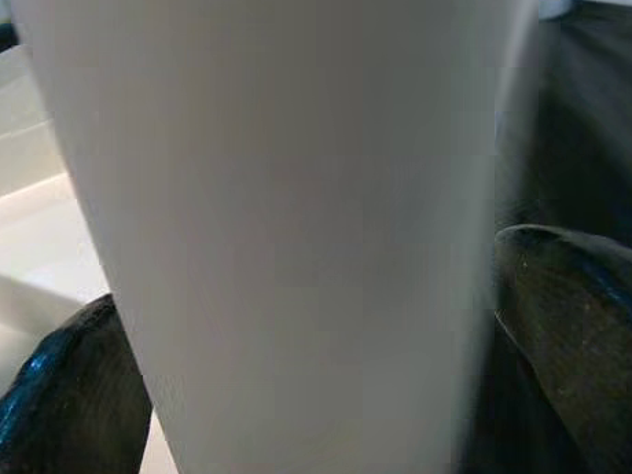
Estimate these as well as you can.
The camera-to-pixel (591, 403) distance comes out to 7.4 centimeters.
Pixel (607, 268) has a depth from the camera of 7.7 centimeters.
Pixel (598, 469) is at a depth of 7.3 centimeters.
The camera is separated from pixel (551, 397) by 8.1 centimeters.
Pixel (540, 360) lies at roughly 8.4 centimeters from the camera.
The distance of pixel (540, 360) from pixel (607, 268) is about 1.6 centimeters.
